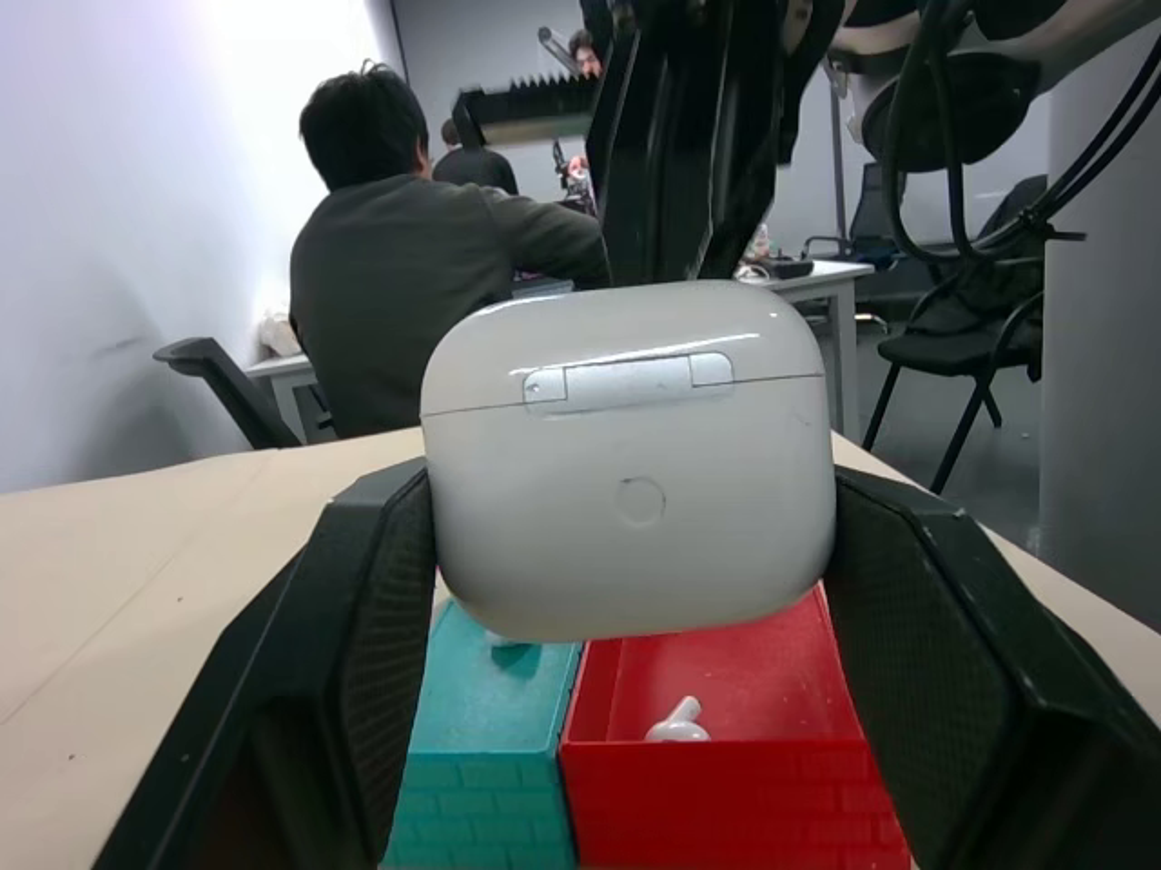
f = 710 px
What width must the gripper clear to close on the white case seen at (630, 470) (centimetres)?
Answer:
5.0
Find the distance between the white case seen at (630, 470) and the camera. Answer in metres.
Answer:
0.088
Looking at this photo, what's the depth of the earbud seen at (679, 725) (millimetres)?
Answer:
205
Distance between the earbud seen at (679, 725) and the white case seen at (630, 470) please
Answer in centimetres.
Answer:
14.4
